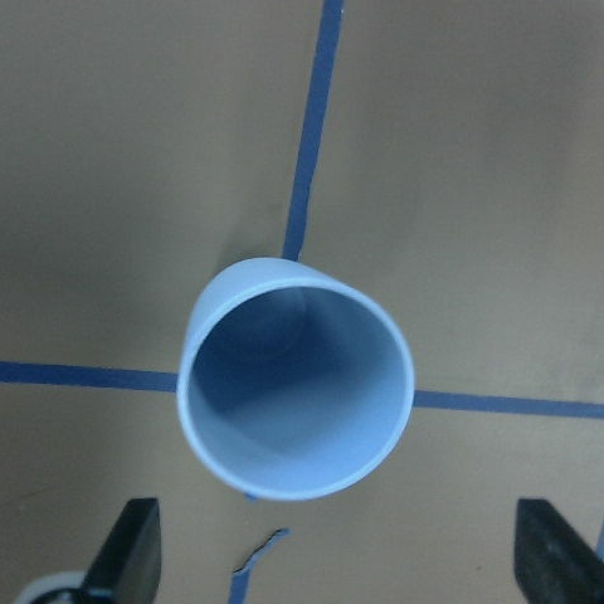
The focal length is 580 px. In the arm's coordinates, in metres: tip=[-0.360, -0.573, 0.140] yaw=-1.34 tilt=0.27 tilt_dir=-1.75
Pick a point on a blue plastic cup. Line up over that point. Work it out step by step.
Blue plastic cup: pixel (279, 342)
Spot straight below the gripper: (244, 364)
Gap right in the image ≈ 0.019 m
Gap up in the image ≈ 0.008 m
Image right, in the arm's axes = (cos(yaw), sin(yaw)) = (cos(-1.34), sin(-1.34)) = (0.229, -0.973)
Image up, in the arm's axes = (-sin(yaw), cos(yaw)) = (0.973, 0.229)
Move = gap right * image right + gap up * image up = 0.019 * (0.229, -0.973) + 0.008 * (0.973, 0.229) = (0.012, -0.017) m
Goal = tip + move = (-0.360, -0.573) + (0.012, -0.017) = (-0.348, -0.590) m
Distance to move = sqrt(0.012^2 + (-0.017)^2) = 0.021 m
Lined up before moving (within 0.02 m)? 0.021 >= 0.02, so no
